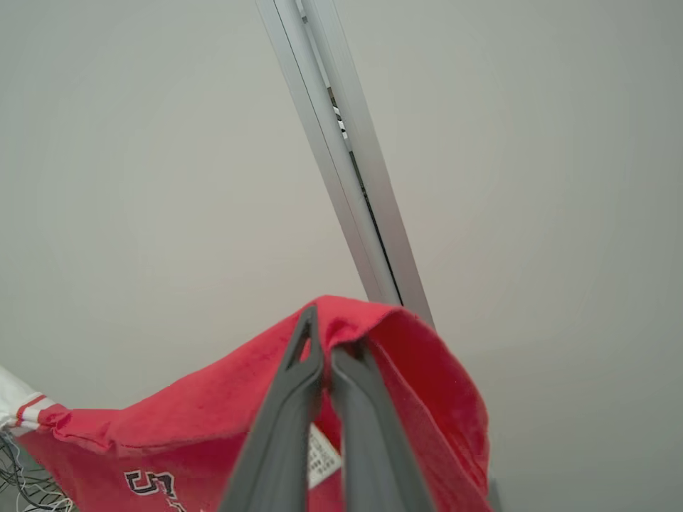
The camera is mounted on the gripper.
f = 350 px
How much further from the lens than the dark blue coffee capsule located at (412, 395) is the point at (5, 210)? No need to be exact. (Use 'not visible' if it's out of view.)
not visible
Estimate the camera's range to the grey metal post located at (352, 178). No need to be exact. (Use 'not visible' if it's out of view.)
423mm
Between the point at (599, 408) and the point at (639, 74), what's the distance? No need to be exact.
360mm
